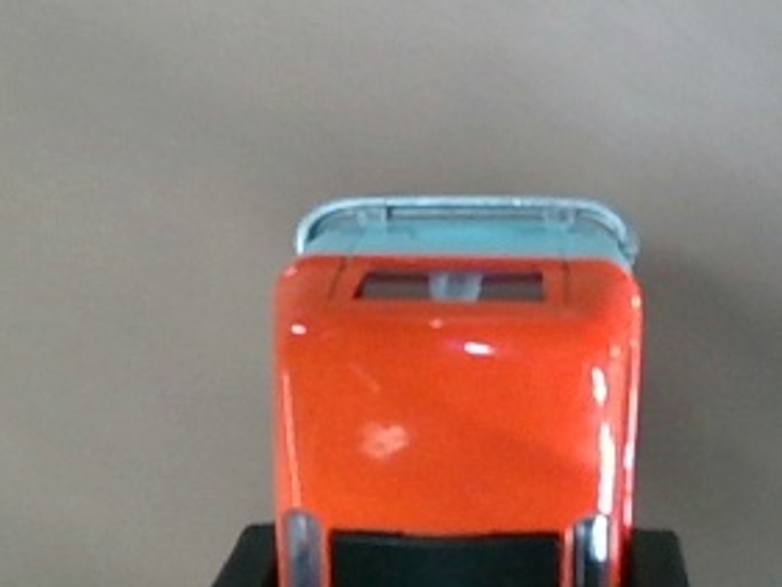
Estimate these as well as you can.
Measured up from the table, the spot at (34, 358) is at 0.000m.
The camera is 0.284m above the table.
